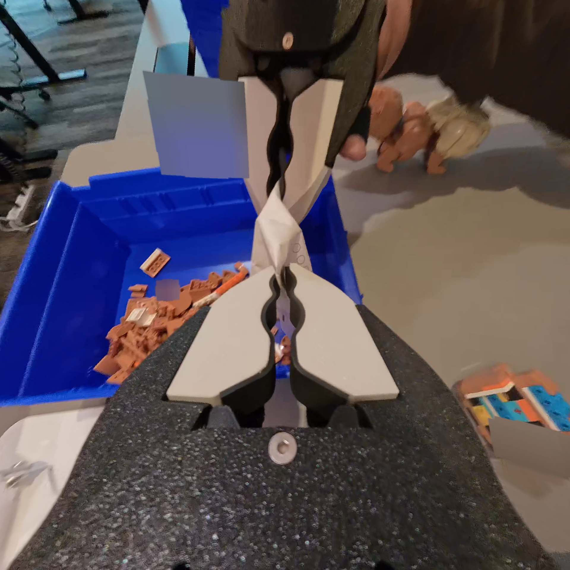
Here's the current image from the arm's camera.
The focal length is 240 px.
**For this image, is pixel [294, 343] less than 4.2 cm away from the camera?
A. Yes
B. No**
B

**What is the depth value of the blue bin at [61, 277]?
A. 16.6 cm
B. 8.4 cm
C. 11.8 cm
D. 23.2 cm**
D

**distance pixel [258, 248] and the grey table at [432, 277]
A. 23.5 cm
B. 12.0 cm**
A

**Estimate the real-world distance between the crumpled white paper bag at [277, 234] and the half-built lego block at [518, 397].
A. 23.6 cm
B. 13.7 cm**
A

